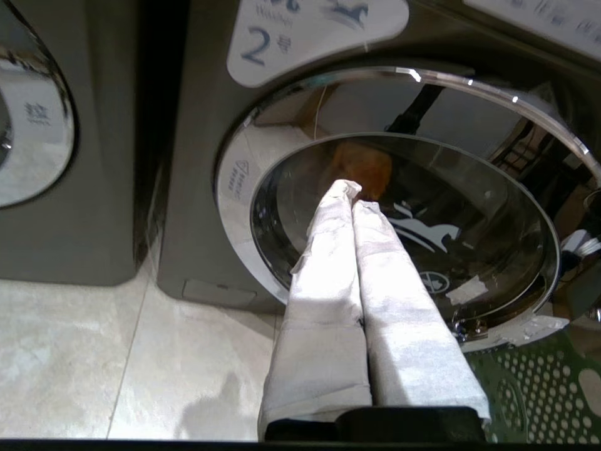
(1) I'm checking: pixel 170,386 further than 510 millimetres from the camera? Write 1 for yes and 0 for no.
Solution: 1
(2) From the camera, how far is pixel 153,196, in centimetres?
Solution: Approximately 88.5 centimetres.
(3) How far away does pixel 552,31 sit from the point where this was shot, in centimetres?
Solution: Depth: 41.4 centimetres.
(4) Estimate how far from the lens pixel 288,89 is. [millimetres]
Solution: The camera is 478 millimetres from pixel 288,89.
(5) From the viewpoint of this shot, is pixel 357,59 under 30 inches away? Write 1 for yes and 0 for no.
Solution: 1
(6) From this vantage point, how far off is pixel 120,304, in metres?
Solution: Depth: 1.052 metres.
